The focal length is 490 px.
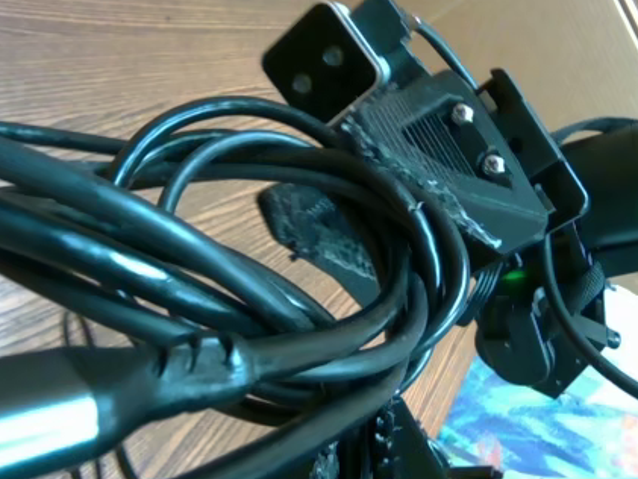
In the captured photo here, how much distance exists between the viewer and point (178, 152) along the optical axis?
0.11 meters

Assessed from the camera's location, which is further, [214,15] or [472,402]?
[472,402]

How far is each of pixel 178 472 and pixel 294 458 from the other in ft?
1.31

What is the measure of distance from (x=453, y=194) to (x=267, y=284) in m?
0.07

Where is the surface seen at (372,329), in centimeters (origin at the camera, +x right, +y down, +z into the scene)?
(1.0, 1.7, 9.1)

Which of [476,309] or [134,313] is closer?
[134,313]

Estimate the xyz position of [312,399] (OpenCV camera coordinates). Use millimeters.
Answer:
(-1, 29, 89)

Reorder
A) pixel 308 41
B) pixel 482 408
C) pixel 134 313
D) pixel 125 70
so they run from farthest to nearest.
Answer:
pixel 482 408 > pixel 125 70 > pixel 308 41 > pixel 134 313

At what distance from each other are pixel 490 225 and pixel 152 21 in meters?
0.54

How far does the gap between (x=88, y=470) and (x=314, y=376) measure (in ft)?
1.19

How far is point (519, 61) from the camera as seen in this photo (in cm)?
79.2

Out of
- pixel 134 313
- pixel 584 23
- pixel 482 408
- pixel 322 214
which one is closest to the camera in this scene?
pixel 134 313

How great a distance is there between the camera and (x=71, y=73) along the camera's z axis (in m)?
0.47

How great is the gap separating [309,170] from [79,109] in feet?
1.39

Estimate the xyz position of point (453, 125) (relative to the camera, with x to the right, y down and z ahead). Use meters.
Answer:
(0.042, -0.035, 0.148)

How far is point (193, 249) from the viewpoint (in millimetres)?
80

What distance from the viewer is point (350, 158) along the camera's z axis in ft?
0.38

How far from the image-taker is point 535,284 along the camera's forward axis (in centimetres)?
24.8

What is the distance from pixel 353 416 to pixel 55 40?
20.05 inches

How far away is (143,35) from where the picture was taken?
1.815 ft

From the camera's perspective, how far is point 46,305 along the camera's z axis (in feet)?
1.27

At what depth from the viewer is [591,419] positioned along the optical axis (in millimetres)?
975
